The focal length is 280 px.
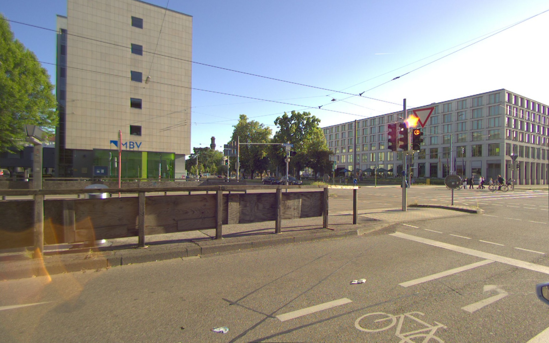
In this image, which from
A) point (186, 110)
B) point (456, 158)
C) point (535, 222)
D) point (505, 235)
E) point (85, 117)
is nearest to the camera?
point (505, 235)

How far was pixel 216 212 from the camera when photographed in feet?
18.6

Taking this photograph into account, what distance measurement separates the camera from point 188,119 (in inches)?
1534

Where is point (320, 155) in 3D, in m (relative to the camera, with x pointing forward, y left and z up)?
(58.00, -9.08, 3.64)

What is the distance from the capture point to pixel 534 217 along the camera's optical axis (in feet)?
33.4

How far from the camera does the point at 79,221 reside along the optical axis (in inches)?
181

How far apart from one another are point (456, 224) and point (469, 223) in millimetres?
617

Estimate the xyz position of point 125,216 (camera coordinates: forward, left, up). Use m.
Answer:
(4.97, 2.66, -0.73)

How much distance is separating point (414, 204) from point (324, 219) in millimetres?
7158

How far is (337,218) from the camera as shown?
871cm

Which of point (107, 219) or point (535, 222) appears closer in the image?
point (107, 219)

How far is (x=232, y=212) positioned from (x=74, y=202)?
2.74 metres

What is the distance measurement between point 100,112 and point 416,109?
35.4 meters

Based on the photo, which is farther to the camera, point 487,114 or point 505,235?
point 487,114

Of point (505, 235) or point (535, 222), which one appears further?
point (535, 222)

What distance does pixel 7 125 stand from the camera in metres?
23.8

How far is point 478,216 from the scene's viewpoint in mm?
10042

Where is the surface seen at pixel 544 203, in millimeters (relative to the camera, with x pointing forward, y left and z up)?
(14654, -13947, -1518)

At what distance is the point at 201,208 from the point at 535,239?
7.89 m

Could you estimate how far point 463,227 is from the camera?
8.01 meters

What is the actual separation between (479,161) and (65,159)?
90797 mm

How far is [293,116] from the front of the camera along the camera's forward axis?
2549 inches

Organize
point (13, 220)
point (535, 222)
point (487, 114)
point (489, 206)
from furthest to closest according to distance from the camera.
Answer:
point (487, 114), point (489, 206), point (535, 222), point (13, 220)
